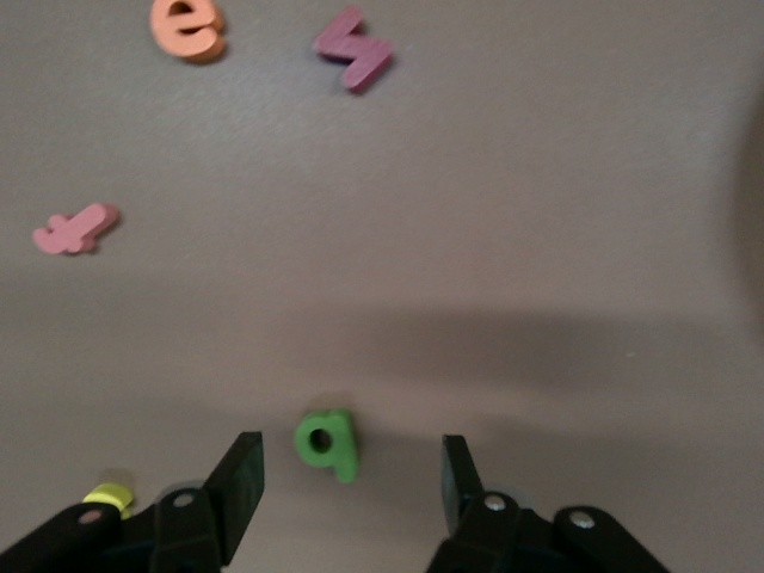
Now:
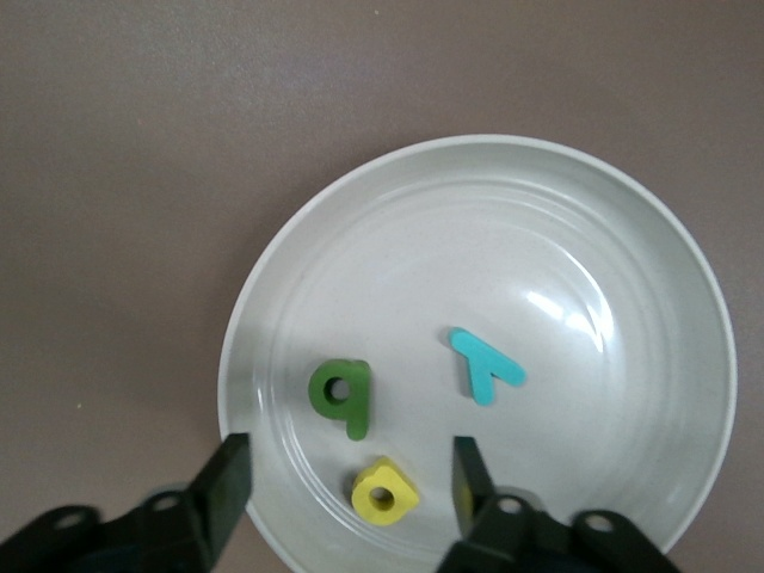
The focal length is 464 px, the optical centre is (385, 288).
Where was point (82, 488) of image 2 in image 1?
[657, 432]
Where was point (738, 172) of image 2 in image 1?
out of view
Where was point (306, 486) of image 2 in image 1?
out of view
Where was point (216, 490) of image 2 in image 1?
on the gripper
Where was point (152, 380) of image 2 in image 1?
[695, 302]
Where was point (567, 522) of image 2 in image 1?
on the gripper
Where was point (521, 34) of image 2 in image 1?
out of view
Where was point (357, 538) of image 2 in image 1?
out of view
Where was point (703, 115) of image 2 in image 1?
out of view
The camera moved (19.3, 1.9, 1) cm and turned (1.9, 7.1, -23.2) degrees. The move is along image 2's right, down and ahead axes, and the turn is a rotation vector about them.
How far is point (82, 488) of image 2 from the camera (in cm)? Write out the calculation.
Match in image 1: (657, 432)
Lens distortion: small
With the camera's turn undone = (657, 432) rotated by (-1.9, -7.1, 23.2) degrees = (513, 522)
Disparity in x = 513 − 82 = 431 px
Pixels from centre = 513 − 385 = 128 px
Depth = (focal length × move right − pixels from centre × move ahead) / disparity = (464 × 19.3 − 128 × 1) / 431 = (8955.2 − 128) / 431 = 8827.2 / 431 = 20.5 cm
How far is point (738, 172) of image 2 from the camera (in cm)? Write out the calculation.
Match in image 1: out of view, so can't triangulate
Estimated depth ≈ 19.3 cm
